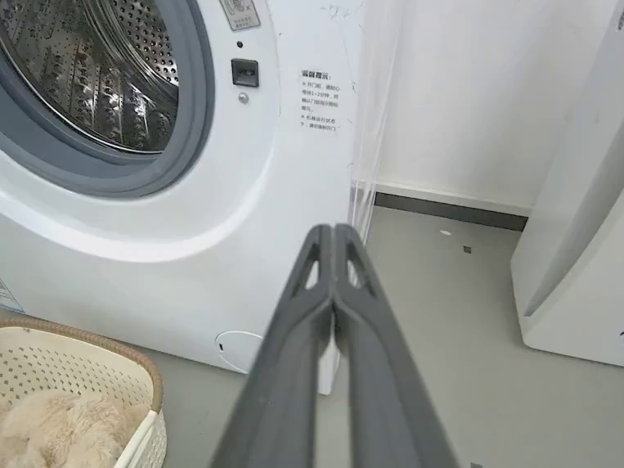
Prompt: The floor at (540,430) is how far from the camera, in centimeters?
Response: It's roughly 58.2 cm from the lens.

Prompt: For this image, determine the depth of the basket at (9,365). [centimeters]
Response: It's 57.1 cm away.

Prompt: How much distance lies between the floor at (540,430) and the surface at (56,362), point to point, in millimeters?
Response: Approximately 695 mm.

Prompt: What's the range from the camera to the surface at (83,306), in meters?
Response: The camera is 0.616 m from the surface at (83,306).

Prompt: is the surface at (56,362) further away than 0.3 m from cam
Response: yes

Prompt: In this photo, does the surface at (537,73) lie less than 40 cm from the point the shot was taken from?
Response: no

